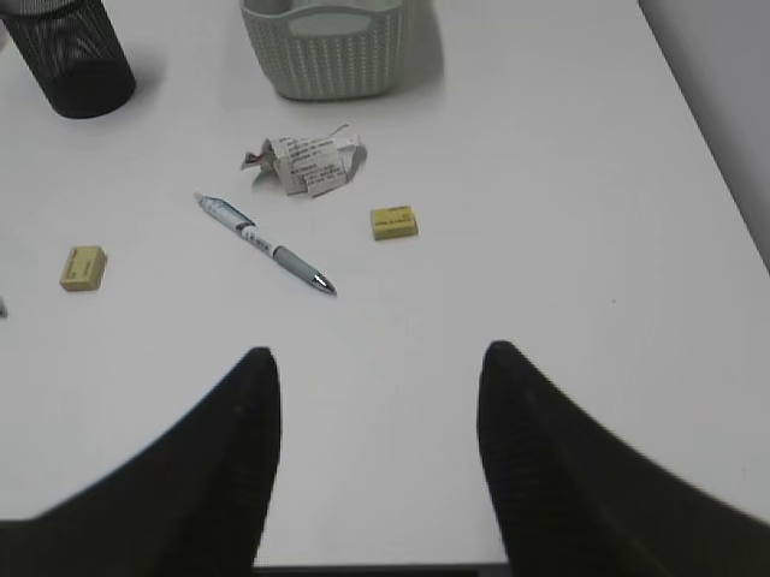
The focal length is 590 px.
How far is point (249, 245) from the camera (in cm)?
44.2
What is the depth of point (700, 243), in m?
0.430
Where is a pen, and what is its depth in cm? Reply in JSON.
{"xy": [234, 219], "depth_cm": 44.8}
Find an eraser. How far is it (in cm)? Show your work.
Position in the image: (391, 222)
Edge pixels: (372, 225), (416, 220)
Size in the image = √((416 − 372)² + (225 − 220)²) = 44 px
Actual size ≈ 3.3 cm
Distance = focal length × actual size ÷ size in the image = 590 × 3.3 ÷ 44 = 44.2 cm
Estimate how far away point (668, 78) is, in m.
0.539
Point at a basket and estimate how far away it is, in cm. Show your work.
Position in the image: (321, 48)
Edge pixels: (254, 49), (404, 49)
Size in the image = 404 − 254 = 150 px
Actual size ≈ 12.6 cm
Distance = focal length × actual size ÷ size in the image = 590 × 12.6 ÷ 150 = 49.6 cm
